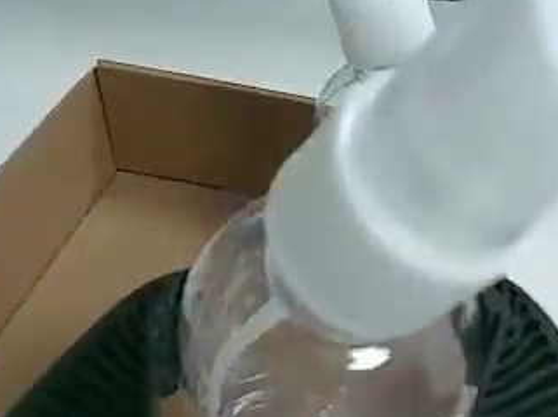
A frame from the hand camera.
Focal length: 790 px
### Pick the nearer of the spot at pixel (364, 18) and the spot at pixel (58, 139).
the spot at pixel (364, 18)

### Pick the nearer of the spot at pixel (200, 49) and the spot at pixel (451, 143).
the spot at pixel (451, 143)

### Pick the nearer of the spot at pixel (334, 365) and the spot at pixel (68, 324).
the spot at pixel (334, 365)

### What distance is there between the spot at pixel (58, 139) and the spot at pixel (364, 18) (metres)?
0.141 m

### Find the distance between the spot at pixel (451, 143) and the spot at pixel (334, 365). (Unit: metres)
0.045 m

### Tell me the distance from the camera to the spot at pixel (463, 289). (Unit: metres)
0.100 m

